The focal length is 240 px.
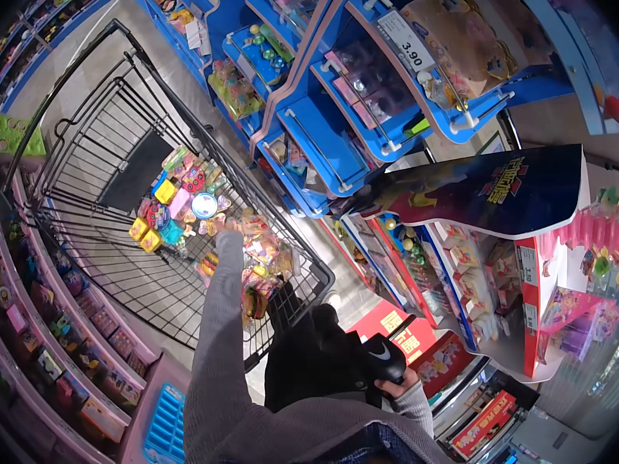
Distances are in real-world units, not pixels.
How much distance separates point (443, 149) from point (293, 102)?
1296mm

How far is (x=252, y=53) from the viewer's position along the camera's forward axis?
1.752 feet

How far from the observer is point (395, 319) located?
1549mm

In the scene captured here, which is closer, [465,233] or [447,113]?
[447,113]

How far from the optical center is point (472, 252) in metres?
0.466

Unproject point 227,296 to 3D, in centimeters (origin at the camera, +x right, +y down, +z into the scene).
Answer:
(-15.9, 12.4, 43.1)

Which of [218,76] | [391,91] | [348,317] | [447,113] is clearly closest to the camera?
[447,113]

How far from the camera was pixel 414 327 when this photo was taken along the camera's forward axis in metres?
1.578

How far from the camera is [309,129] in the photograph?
62.8 centimetres

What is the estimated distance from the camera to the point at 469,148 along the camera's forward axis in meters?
1.420

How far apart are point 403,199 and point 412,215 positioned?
4.34 inches

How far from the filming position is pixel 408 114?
452 millimetres

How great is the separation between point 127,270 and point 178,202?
29.6 centimetres

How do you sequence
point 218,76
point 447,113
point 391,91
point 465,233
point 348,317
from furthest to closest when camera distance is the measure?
point 348,317 → point 218,76 → point 465,233 → point 391,91 → point 447,113

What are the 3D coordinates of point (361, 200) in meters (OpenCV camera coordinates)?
(0.182, -0.112, 0.823)

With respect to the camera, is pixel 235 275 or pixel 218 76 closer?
pixel 235 275

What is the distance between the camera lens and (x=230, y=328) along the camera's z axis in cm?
35.6

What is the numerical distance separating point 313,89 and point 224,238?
481 mm

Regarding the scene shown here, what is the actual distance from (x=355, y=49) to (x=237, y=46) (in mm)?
390

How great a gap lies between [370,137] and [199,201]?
0.585 metres

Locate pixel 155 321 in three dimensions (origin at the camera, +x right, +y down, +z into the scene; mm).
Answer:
(-351, 204, 435)

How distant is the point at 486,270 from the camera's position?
18.73 inches

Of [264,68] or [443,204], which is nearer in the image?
[443,204]
